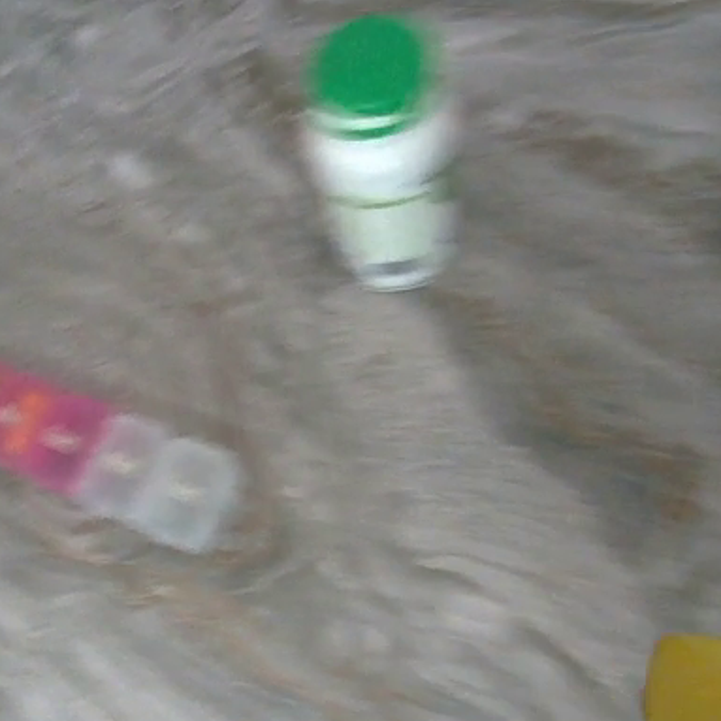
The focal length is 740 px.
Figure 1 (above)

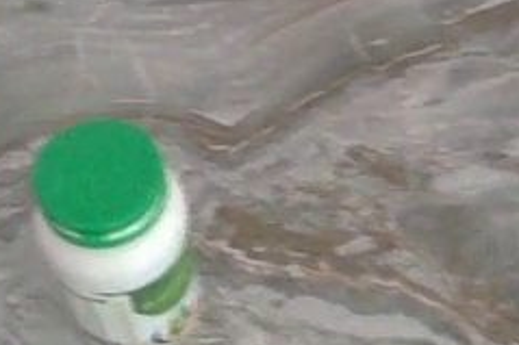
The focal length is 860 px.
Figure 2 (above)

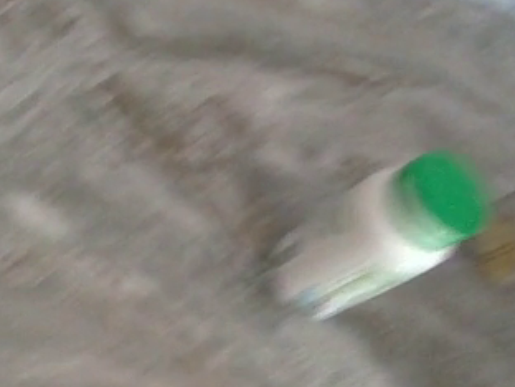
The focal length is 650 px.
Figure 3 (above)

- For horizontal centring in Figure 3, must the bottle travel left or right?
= left
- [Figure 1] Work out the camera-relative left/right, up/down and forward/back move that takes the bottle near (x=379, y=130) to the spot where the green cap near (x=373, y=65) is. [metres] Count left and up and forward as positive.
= [0.002, 0.021, -0.001]
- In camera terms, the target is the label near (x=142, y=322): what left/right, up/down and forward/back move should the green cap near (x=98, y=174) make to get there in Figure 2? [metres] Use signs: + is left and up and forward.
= [-0.008, -0.054, 0.038]
